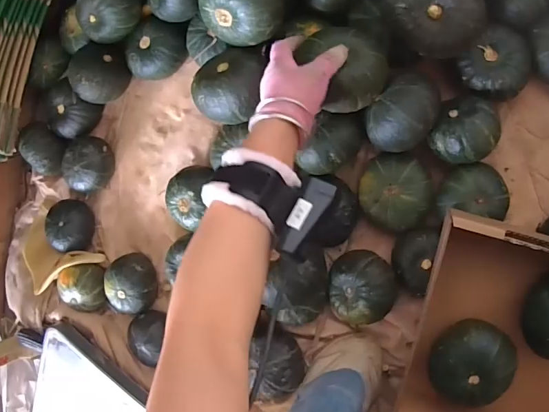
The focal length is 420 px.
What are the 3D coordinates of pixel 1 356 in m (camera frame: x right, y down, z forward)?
(-0.519, 0.256, 0.636)

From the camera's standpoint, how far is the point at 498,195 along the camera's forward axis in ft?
1.426

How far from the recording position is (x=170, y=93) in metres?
0.627

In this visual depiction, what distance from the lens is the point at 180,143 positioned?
622 mm

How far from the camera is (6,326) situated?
81.6 cm

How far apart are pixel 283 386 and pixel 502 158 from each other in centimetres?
42.3

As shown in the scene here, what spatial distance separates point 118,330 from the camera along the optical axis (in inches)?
25.50

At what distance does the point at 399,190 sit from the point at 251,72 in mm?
218

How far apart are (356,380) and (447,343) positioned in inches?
4.37

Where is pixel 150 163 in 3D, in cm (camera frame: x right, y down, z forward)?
(-19.2, -7.0, 64.0)

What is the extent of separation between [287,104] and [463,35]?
0.208m

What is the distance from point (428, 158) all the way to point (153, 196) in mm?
405

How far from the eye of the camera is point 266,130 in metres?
0.369

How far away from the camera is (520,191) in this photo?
47.4cm

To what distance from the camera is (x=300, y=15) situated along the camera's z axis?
49.8 cm

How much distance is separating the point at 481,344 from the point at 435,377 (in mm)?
68

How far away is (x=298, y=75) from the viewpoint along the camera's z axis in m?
0.390

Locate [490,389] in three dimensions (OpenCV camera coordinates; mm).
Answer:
(241, 195, 391)
